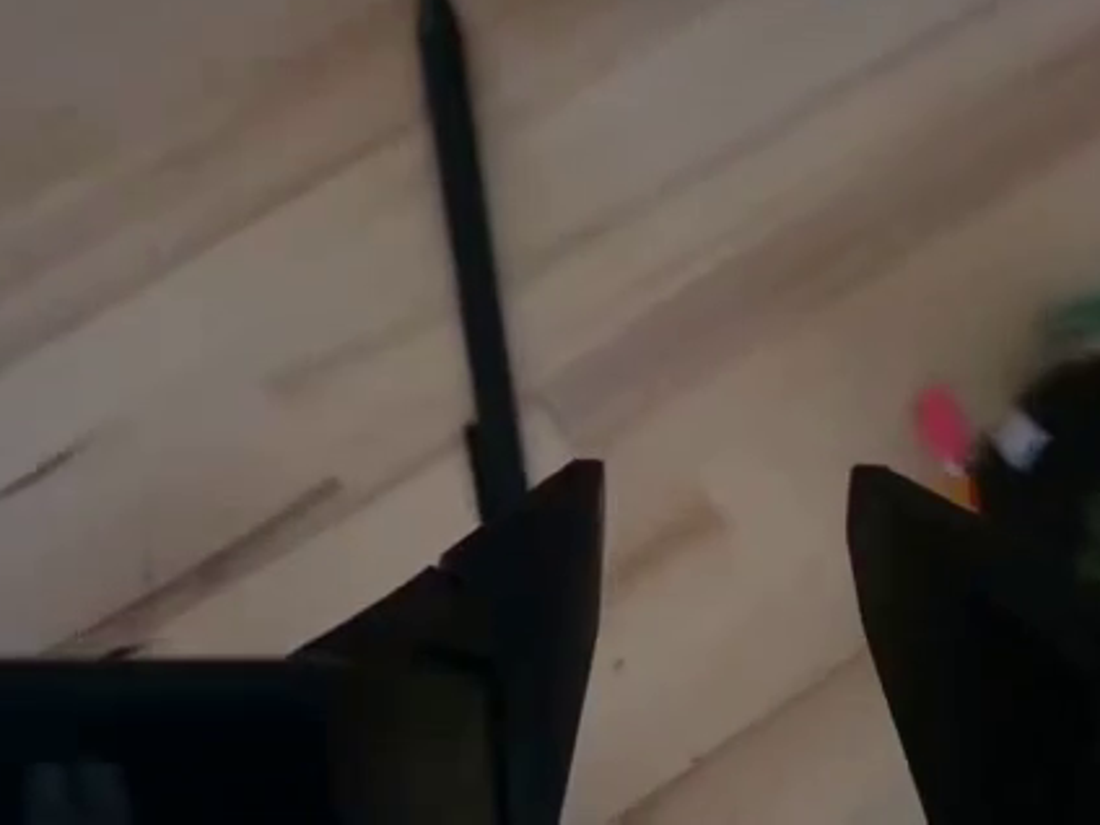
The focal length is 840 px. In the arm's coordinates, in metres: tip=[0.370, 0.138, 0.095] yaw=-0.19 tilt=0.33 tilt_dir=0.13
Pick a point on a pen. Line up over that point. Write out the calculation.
Pen: at (465, 281)
Where the gripper would land: (572, 340)
Offset right in the image: about -0.026 m
Offset up in the image: about 0.016 m
Image right, in the arm's axes = (cos(yaw), sin(yaw)) = (cos(-0.19), sin(-0.19)) = (0.982, -0.189)
Image up, in the arm's axes = (-sin(yaw), cos(yaw)) = (0.189, 0.982)
Move = offset right * image right + offset up * image up = -0.026 * (0.982, -0.189) + 0.016 * (0.189, 0.982) = (-0.023, 0.021) m
New position = tip + move = (0.370, 0.138) + (-0.023, 0.021) = (0.347, 0.159) m
Length of the move = sqrt((-0.023)^2 + 0.021^2) = 0.031 m
Lined up already (within 0.02 m)? 0.031 >= 0.02, so no
